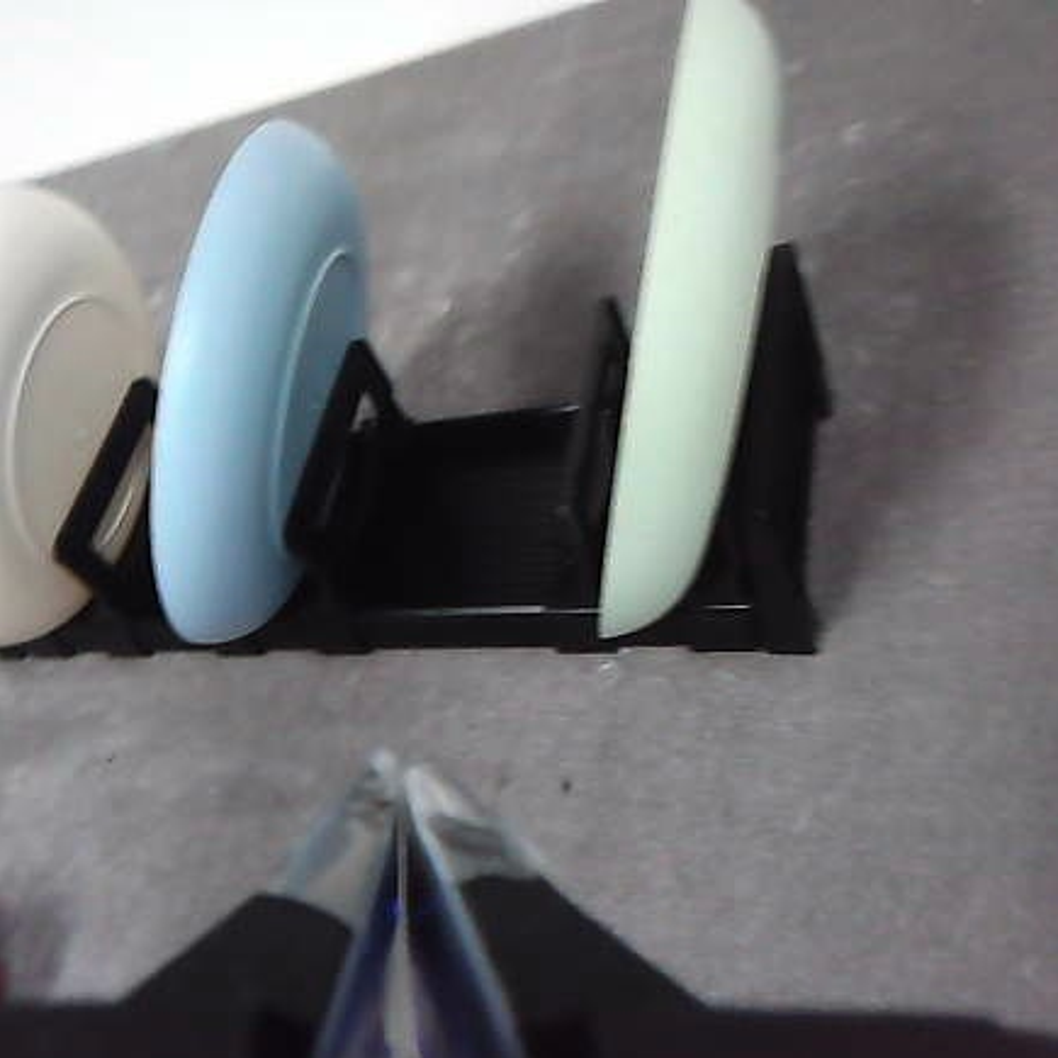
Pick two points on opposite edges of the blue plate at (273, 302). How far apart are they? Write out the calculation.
Physical span ≈ 18.1 cm
Edges: (186, 637), (317, 136)
Span in the image = √((317 − 186)² + (637 − 136)²) = 518 px
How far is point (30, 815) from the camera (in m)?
0.496
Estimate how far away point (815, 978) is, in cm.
31.7
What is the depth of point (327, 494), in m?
0.434
